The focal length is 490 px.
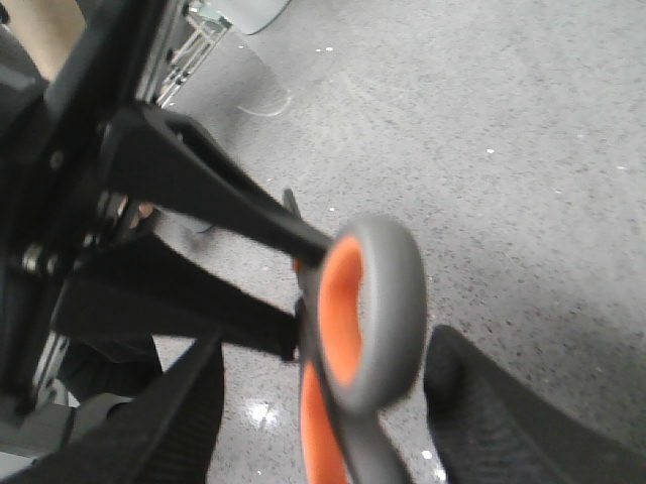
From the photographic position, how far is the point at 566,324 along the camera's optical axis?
316 millimetres

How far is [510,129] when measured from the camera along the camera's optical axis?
431 millimetres

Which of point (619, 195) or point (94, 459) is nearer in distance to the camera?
point (94, 459)

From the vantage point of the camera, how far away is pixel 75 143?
139 mm

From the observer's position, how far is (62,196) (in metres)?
0.14

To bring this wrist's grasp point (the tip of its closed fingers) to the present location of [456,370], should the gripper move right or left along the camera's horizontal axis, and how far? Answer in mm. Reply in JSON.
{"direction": "right", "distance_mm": 24}

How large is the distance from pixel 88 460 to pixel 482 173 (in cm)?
40.2

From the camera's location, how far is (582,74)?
1.354 feet

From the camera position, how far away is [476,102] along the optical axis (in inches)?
18.72

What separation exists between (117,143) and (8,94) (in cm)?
3.1

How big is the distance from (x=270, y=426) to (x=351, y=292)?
13.69 inches

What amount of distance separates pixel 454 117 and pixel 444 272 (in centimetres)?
17.2

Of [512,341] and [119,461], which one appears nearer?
[119,461]

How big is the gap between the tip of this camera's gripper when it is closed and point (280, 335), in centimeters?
4.1

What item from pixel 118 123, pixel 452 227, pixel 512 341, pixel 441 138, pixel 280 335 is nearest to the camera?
pixel 118 123

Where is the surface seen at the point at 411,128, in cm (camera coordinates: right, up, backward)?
(8.8, 10.8, -51.8)

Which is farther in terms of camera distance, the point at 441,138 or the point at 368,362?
the point at 441,138

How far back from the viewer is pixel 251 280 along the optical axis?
561 mm

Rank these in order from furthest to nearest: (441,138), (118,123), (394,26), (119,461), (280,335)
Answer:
(394,26)
(441,138)
(280,335)
(118,123)
(119,461)

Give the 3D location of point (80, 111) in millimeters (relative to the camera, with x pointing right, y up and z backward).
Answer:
(-67, 33, -136)

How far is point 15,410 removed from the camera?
8.01 inches

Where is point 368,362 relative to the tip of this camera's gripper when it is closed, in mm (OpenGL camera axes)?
(7, 8, 29)

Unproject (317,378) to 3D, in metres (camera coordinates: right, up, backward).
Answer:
(-0.003, -0.041, -0.139)

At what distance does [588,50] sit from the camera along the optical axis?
0.42m

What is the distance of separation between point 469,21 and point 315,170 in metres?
0.24

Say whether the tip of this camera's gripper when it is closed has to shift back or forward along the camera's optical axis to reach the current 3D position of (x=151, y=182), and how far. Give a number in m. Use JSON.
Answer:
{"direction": "forward", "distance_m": 0.021}

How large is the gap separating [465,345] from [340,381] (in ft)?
0.09
